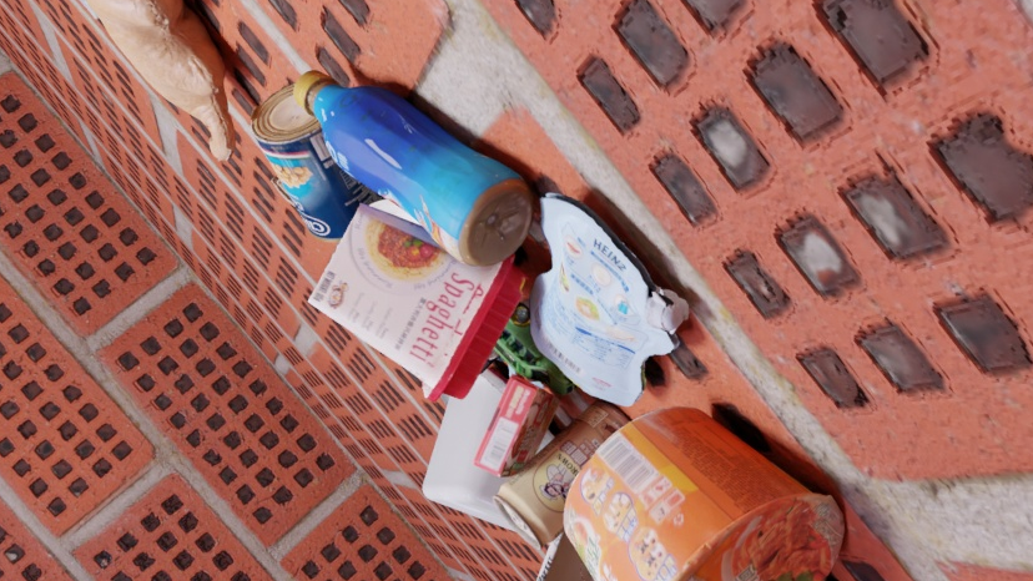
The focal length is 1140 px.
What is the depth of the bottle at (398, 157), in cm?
76.2
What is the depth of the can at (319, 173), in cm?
91.4
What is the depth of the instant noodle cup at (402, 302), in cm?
79.8
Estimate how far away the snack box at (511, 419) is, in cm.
92.3
